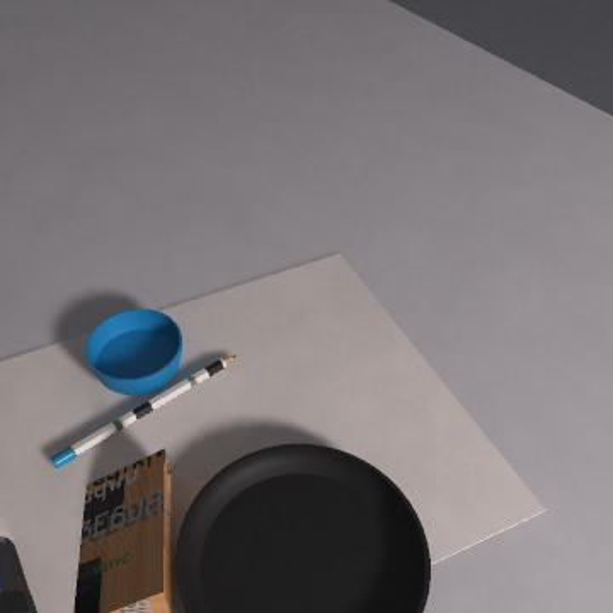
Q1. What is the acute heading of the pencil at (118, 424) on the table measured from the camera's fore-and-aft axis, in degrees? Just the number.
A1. 49

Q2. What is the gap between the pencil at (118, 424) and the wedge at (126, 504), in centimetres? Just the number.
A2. 2

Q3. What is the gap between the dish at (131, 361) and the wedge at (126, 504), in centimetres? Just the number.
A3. 7

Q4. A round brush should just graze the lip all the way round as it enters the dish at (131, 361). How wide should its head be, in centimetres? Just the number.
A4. 7

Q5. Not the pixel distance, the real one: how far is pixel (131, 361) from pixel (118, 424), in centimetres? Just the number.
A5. 6

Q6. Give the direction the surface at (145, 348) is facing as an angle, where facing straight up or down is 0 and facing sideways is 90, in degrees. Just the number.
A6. 0

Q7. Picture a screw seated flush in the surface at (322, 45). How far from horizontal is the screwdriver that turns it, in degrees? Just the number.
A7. 90

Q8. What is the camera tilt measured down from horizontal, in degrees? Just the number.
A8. 45

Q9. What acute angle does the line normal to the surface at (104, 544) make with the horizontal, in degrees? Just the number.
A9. 58

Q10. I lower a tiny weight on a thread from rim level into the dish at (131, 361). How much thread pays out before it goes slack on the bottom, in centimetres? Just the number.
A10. 2

